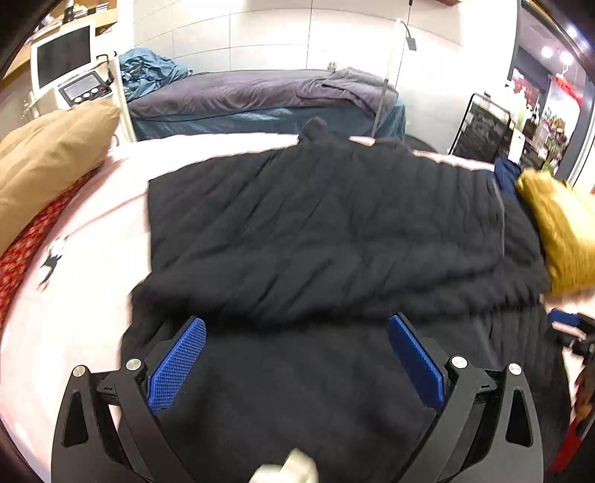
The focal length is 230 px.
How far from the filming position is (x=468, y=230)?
193 millimetres

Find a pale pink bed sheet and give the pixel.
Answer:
(93, 238)

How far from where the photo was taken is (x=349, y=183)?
0.21 m

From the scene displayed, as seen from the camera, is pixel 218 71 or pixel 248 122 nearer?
pixel 248 122

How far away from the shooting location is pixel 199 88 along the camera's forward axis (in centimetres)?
90.1

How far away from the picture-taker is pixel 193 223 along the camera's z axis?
0.622 ft

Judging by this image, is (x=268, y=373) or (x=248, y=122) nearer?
(x=268, y=373)

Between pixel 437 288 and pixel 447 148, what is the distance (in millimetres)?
1571

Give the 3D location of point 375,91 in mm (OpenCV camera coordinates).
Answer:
(306, -619, 699)

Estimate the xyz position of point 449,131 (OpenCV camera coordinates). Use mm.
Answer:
(1029, -793, 1129)

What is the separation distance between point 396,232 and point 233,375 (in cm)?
18.0

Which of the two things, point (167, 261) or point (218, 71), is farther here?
point (218, 71)

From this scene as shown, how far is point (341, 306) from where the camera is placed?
16.7cm

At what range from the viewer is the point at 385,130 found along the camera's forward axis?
2.754ft

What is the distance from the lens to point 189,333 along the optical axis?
0.307ft

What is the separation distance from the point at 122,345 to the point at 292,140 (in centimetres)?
43.2

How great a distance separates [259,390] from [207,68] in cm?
207.6

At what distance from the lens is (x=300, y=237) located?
18.9cm
